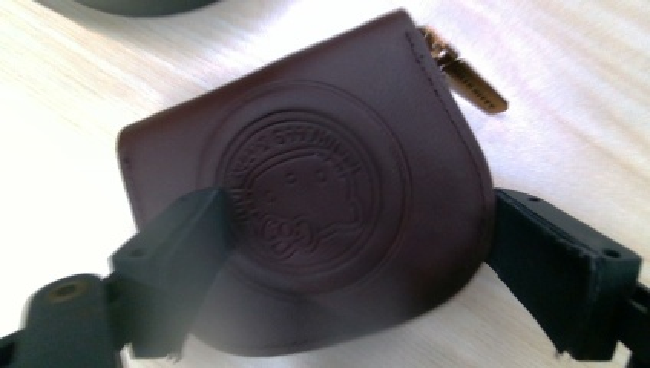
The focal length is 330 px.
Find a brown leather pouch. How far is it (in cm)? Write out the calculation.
Location: (333, 141)
Opposite edges: (258, 71), (371, 330)
Span in the image = sqrt((371 - 258)**2 + (330 - 71)**2) = 283 px
Real span ~ 8.6 cm
Distance = focal length * real span / span in the image = 330 * 8.6 / 283 = 10.0 cm
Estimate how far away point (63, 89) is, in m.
0.14
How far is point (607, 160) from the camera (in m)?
0.11
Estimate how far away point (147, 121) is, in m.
0.11
